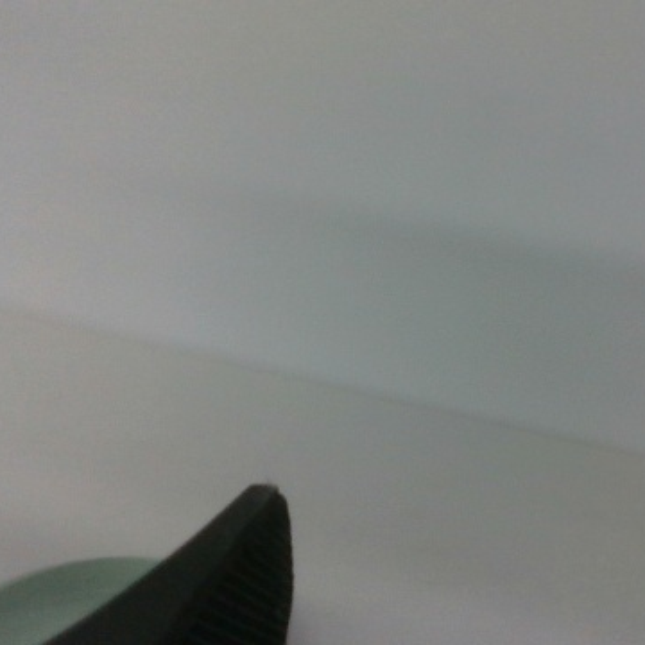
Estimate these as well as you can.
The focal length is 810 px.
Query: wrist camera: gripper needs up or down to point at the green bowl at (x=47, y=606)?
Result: Down from the camera's view.
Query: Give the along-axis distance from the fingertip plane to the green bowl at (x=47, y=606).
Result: 28cm from the fingertips.
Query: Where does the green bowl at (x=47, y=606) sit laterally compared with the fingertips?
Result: For the green bowl at (x=47, y=606): 23cm to the left.
